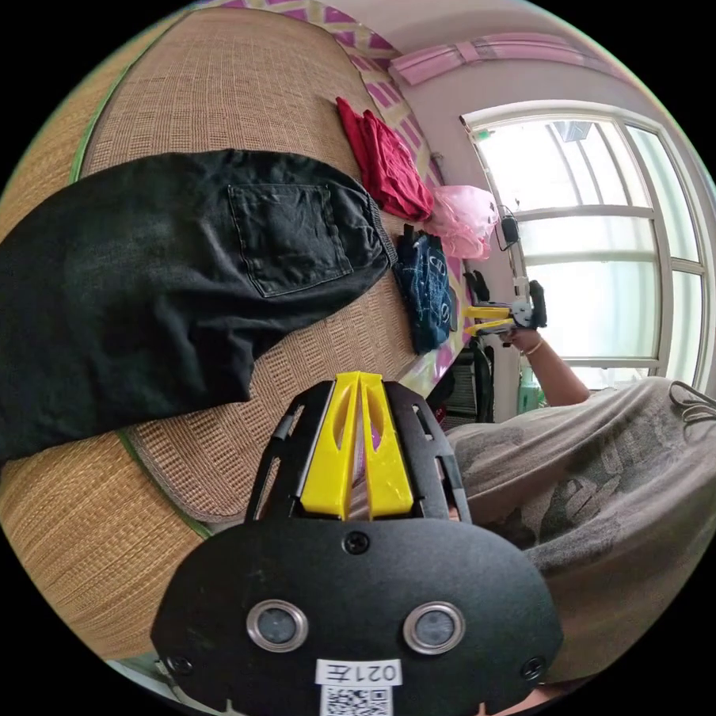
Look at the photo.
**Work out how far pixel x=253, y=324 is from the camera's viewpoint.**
From where the picture was taken, pixel x=253, y=324 is about 27.5cm away.

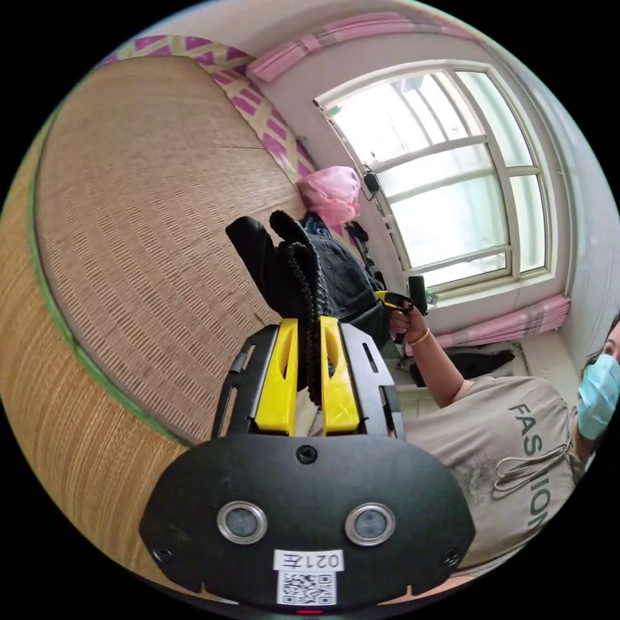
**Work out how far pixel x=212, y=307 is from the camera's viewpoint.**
From where the picture was taken, pixel x=212, y=307 is about 37.9cm away.

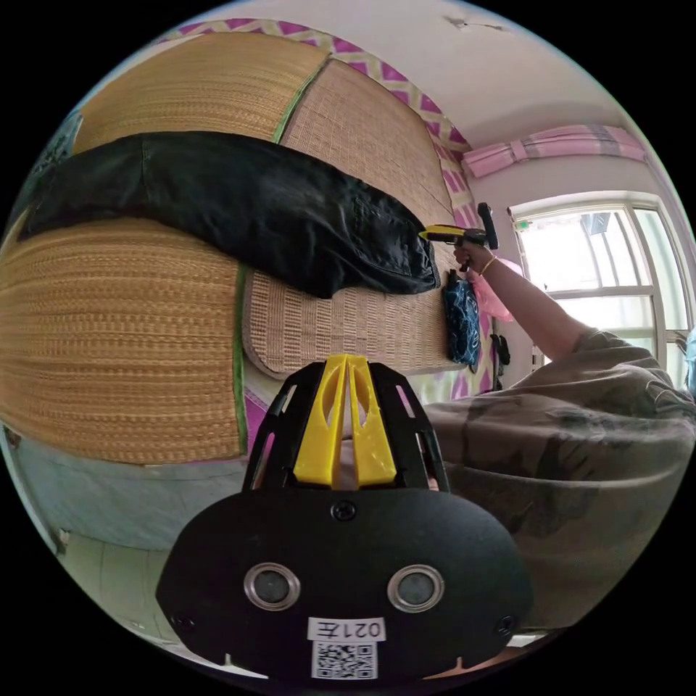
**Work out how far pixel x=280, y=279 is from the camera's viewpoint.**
From where the picture was taken, pixel x=280, y=279 is about 34.6cm away.

